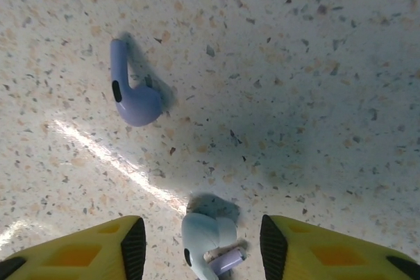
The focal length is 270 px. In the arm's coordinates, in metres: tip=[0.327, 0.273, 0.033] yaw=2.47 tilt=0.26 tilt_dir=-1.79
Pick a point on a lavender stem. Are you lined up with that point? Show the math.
Lavender stem: at (223, 262)
Spot straight below the gripper: (208, 197)
Gap right in the image: about 0.007 m
Gap up in the image: about -0.031 m
Image right, in the arm's axes = (cos(yaw), sin(yaw)) = (cos(2.47), sin(2.47)) = (-0.783, 0.622)
Image up, in the arm's axes = (-sin(yaw), cos(yaw)) = (-0.622, -0.783)
Move = gap right * image right + gap up * image up = 0.007 * (-0.783, 0.622) + (-0.031) * (-0.622, -0.783) = (0.014, 0.029) m
Target = tip + move = (0.327, 0.273) + (0.014, 0.029) = (0.341, 0.302) m
Length of the move = sqrt(0.014^2 + 0.029^2) = 0.032 m
Lined up (within 0.02 m)? 0.032 >= 0.02, so no
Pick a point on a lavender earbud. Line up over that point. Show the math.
Lavender earbud: at (133, 94)
Spot straight below the gripper: (208, 197)
Gap right in the image: about -0.025 m
Gap up in the image: about 0.045 m
Image right, in the arm's axes = (cos(yaw), sin(yaw)) = (cos(2.47), sin(2.47)) = (-0.783, 0.622)
Image up, in the arm's axes = (-sin(yaw), cos(yaw)) = (-0.622, -0.783)
Move = gap right * image right + gap up * image up = -0.025 * (-0.783, 0.622) + 0.045 * (-0.622, -0.783) = (-0.008, -0.051) m
Target = tip + move = (0.327, 0.273) + (-0.008, -0.051) = (0.319, 0.222) m
Length of the move = sqrt((-0.008)^2 + (-0.051)^2) = 0.052 m
Already lined up (within 0.02 m)? 0.052 >= 0.02, so no
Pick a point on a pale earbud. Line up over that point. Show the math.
Pale earbud: at (199, 233)
Spot straight below the gripper: (208, 197)
Gap right in the image: about -0.003 m
Gap up in the image: about -0.012 m
Image right, in the arm's axes = (cos(yaw), sin(yaw)) = (cos(2.47), sin(2.47)) = (-0.783, 0.622)
Image up, in the arm's axes = (-sin(yaw), cos(yaw)) = (-0.622, -0.783)
Move = gap right * image right + gap up * image up = -0.003 * (-0.783, 0.622) + (-0.012) * (-0.622, -0.783) = (0.010, 0.008) m
Target = tip + move = (0.327, 0.273) + (0.010, 0.008) = (0.337, 0.281) m
Length of the move = sqrt(0.010^2 + 0.008^2) = 0.013 m
Already lined up (within 0.02 m)? 0.013 < 0.02, so yes
